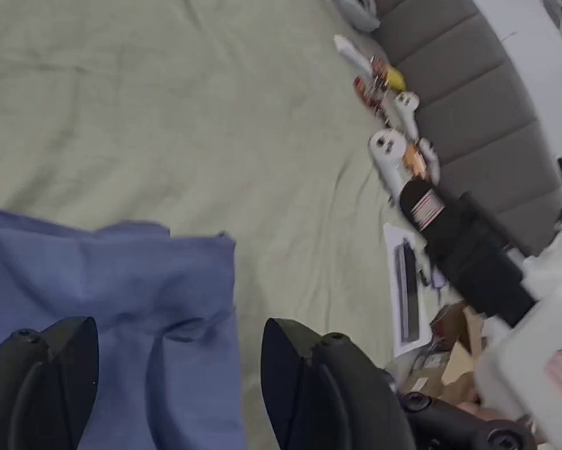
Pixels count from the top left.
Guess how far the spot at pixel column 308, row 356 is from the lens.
9.2cm
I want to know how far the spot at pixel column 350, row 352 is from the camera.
8.9cm
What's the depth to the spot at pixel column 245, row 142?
32.3cm
